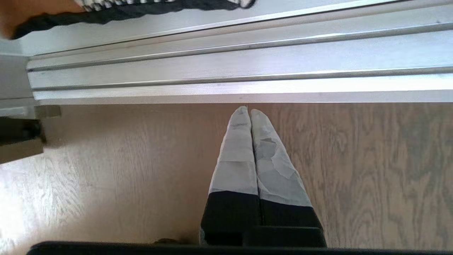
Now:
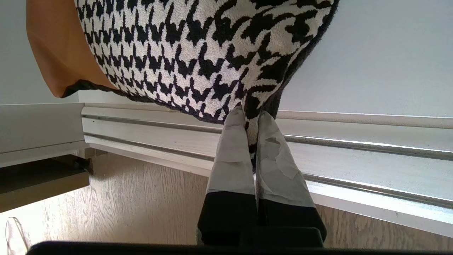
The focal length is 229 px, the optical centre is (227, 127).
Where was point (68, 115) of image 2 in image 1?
[11, 70]
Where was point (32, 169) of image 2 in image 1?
out of view
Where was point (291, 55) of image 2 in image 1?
out of view
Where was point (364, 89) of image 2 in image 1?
out of view
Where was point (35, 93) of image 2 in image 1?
out of view
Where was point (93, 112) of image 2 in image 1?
[41, 64]
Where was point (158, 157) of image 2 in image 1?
[117, 96]
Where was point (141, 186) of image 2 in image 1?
[101, 140]
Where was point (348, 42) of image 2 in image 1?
out of view
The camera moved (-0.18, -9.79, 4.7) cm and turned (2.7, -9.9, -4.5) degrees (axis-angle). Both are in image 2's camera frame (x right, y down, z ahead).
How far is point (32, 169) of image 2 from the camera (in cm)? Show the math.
In image 1: out of view, so can't triangulate
Depth by eye ≈ 60.4 cm
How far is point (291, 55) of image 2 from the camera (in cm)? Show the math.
In image 1: out of view, so can't triangulate
Depth by eye ≈ 11.5 cm
